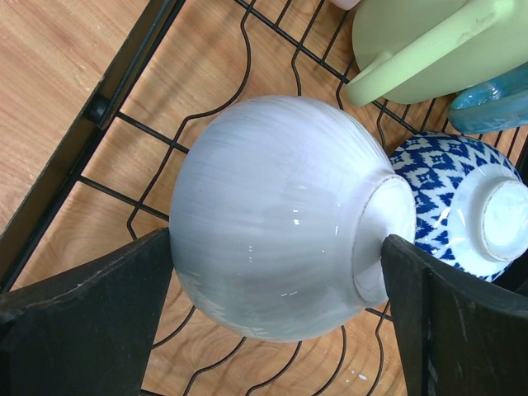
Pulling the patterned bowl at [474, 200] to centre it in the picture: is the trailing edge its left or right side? Right
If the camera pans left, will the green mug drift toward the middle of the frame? No
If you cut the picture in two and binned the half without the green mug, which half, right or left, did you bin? Left
